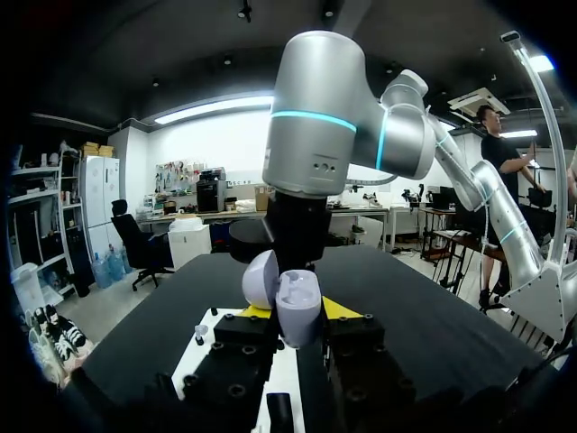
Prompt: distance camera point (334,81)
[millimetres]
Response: 136

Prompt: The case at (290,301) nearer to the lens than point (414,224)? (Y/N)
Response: Y

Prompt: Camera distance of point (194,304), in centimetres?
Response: 32.6

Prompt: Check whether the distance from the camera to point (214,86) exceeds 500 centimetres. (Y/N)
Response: N

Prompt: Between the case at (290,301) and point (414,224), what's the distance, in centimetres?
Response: 381.3

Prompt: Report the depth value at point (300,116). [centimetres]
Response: 15.3

